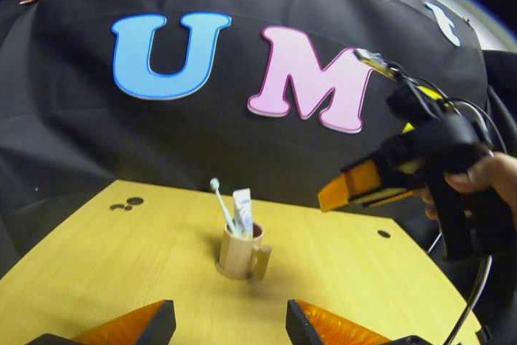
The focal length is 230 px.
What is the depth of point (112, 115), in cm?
56.9
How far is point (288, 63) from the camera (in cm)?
49.4
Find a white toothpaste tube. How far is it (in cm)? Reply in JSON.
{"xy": [242, 195], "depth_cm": 43.8}
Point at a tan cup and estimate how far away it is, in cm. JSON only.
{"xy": [242, 261], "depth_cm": 43.2}
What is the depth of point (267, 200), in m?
0.776
